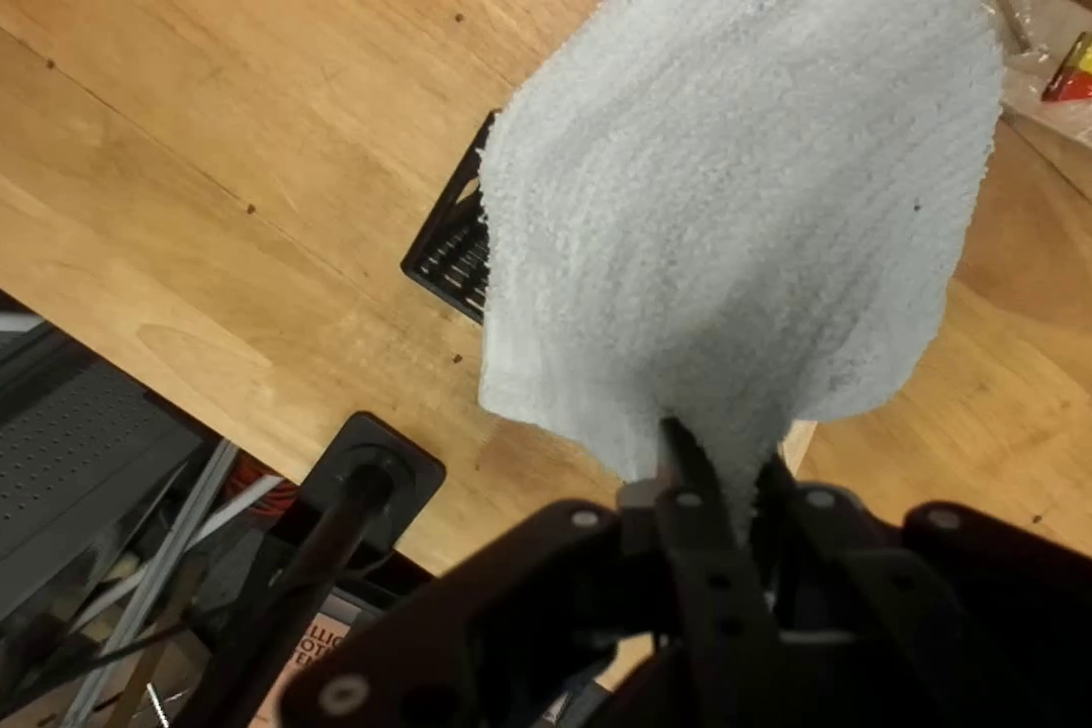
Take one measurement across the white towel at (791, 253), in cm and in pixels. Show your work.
Physical size ≈ 9.8 cm
Edges: (489, 253), (959, 253)
Apparent size = 959 − 489 = 470 px
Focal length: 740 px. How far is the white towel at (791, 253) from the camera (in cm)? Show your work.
Depth = focal length × physical size ÷ apparent size = 740 × 9.8 ÷ 470 = 15.4 cm
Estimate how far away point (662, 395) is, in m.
0.158
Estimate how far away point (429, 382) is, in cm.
48.2
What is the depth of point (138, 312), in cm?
47.9
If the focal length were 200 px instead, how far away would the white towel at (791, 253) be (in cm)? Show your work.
Depth = focal length × physical size ÷ apparent size = 200 × 9.8 ÷ 470 = 4.2 cm
